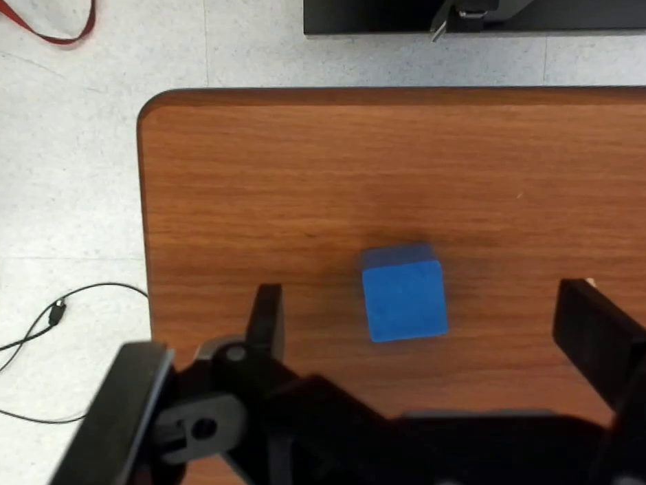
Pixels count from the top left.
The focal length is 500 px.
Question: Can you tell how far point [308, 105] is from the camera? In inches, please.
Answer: 8.3 in

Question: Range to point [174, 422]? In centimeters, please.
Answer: 11.0 cm

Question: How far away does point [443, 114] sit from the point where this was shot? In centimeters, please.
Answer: 20.5 cm

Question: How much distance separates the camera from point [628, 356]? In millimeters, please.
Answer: 123 mm

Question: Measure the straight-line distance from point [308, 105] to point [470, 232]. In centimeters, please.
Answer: 8.7 cm

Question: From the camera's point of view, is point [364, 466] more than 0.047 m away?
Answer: yes

